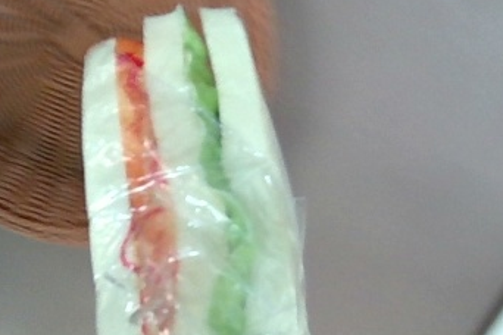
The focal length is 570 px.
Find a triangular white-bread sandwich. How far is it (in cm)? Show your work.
Pixel: (196, 249)
Endpoints: (96, 286), (300, 258)
Size in pixels = √((300 − 96)² + (286 − 258)²) = 206 px
Physical size ≈ 4.2 cm
Depth = focal length × physical size / size in pixels = 570 × 4.2 / 206 = 11.6 cm
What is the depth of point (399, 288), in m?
0.48
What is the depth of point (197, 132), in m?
0.13
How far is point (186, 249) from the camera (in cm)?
11.6
